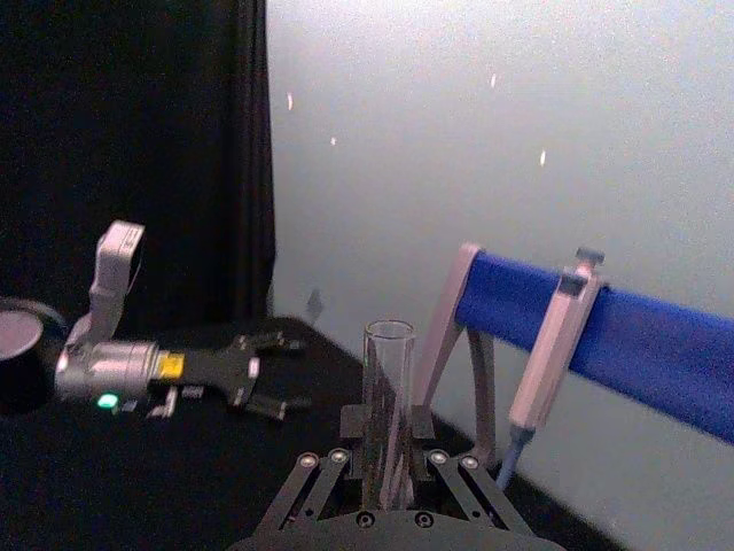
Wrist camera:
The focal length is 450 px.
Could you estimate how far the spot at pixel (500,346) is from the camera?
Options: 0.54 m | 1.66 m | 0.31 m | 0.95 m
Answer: 0.54 m
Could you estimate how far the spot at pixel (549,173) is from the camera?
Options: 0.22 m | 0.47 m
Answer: 0.47 m
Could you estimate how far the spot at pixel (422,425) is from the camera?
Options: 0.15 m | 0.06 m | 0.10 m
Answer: 0.15 m
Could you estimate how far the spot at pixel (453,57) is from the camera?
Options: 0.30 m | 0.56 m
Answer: 0.56 m
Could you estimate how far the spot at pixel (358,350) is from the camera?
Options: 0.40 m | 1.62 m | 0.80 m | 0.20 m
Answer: 0.80 m
